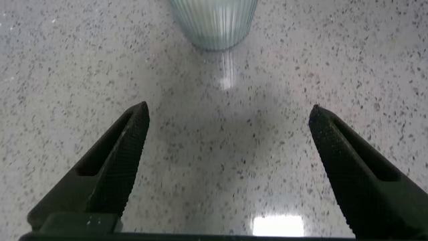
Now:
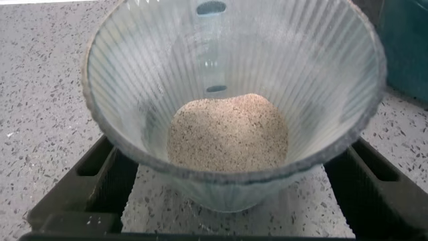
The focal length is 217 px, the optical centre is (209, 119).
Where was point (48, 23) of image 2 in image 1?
out of view
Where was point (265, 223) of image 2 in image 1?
[244, 55]
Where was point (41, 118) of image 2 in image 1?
[72, 6]
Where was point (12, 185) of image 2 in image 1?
[71, 53]
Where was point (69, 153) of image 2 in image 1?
[103, 29]
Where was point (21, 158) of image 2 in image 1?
[69, 36]
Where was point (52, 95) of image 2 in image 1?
out of view
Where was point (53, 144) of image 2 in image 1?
[88, 24]
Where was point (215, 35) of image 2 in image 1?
out of view
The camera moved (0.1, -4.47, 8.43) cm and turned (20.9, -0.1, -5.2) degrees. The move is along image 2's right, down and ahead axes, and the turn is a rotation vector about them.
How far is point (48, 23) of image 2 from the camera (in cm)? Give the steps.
Same point in image 1: out of view, so can't triangulate
Estimated depth ~ 25.4 cm
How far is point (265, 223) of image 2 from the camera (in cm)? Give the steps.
Same point in image 1: (244, 55)
Lens distortion: small
With the camera's turn undone = (244, 55) rotated by (-20.9, 0.1, 5.2) degrees = (245, 139)
Disparity in y = 139 - 223 = -84 px
Pixels from centre = 139 - 119 = 20 px
Depth = (focal length * move down - pixels from centre * move ahead) / disparity = (217 * (-4.47) - 20 * 8.43) / (-84) = (-969.99 - 168.6) / (-84) = -1138.59 / (-84) = 13.6 cm
